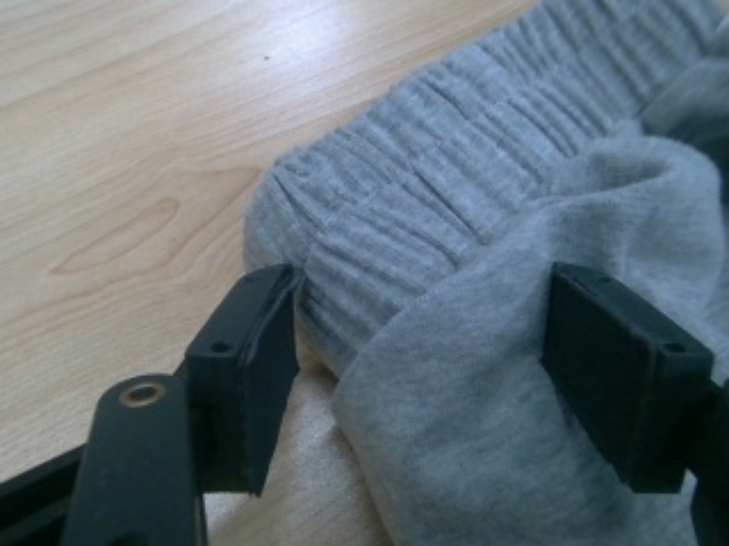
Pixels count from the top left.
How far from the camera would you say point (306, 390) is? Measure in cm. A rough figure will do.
Close to 12 centimetres.
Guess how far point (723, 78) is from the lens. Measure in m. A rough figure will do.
Close to 0.12 metres.
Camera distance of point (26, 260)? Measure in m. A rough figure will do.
It's roughly 0.13 metres from the lens.
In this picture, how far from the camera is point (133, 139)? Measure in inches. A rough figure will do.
About 6 inches.
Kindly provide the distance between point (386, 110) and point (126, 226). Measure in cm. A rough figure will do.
Close to 8 centimetres.
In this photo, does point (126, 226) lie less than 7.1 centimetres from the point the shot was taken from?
no
